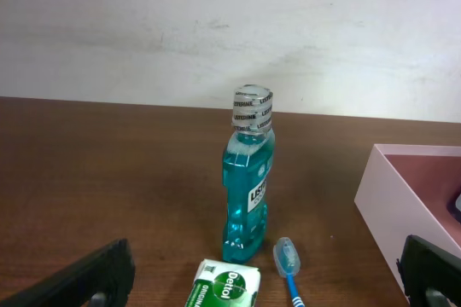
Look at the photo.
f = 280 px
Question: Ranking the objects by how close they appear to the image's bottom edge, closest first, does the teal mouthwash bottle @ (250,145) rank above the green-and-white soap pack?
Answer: no

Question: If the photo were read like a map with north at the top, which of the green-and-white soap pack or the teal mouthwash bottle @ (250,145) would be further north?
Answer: the teal mouthwash bottle

